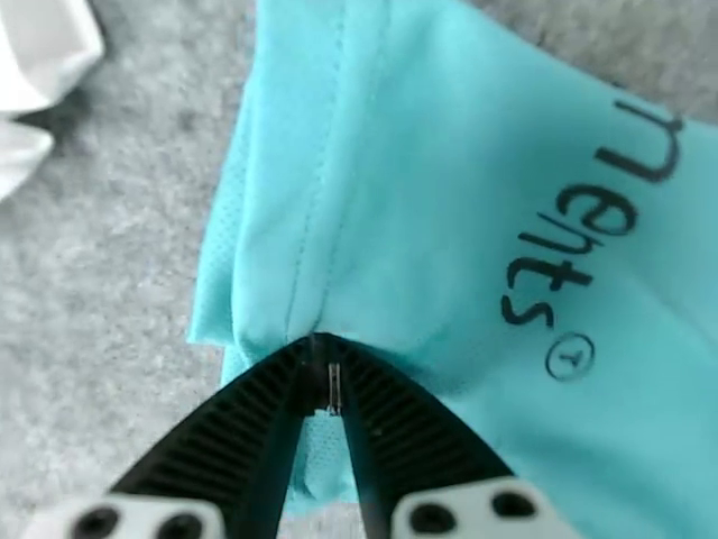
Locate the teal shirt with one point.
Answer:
[449, 168]

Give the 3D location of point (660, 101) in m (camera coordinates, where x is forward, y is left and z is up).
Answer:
(0.094, -0.057, 0.030)

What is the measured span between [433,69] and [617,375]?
8.0 centimetres

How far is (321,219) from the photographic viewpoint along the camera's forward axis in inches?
4.02

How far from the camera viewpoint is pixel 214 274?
0.355ft

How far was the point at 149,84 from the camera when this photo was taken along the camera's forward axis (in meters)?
0.093

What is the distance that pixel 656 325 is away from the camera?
4.35 inches

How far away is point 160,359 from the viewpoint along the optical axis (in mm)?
130

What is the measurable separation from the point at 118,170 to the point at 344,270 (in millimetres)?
50

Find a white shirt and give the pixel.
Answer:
[34,67]

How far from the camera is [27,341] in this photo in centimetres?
12.7

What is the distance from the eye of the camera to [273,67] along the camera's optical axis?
9.1cm

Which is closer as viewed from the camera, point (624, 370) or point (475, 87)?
point (475, 87)

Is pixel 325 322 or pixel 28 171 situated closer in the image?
pixel 28 171

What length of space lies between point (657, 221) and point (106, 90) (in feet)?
0.353

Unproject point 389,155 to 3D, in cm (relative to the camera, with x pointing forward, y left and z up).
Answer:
(9.7, -0.8, 2.1)

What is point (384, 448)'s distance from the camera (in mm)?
89

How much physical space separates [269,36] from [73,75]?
0.033 meters
